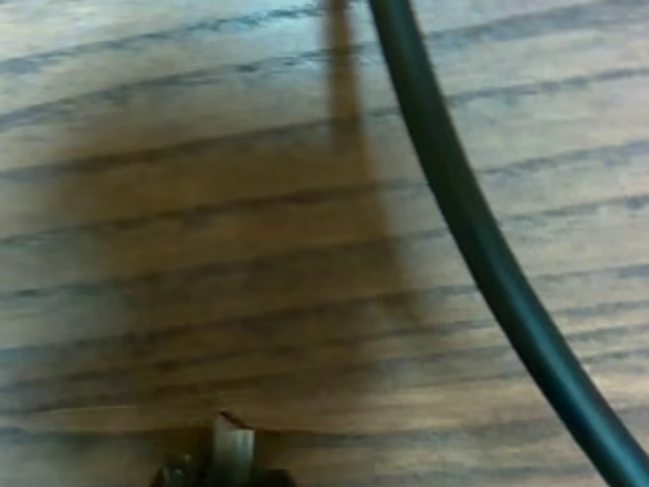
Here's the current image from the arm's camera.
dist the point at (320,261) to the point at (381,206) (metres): 0.01
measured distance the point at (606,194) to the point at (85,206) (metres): 0.07
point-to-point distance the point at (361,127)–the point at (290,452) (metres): 0.05
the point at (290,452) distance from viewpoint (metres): 0.10
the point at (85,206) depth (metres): 0.09
